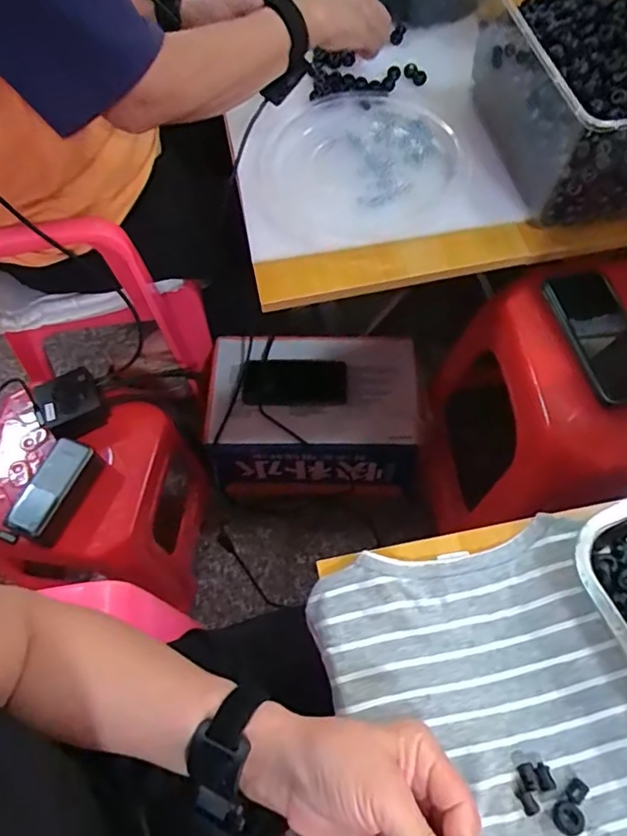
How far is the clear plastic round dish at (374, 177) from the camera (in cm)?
67.1
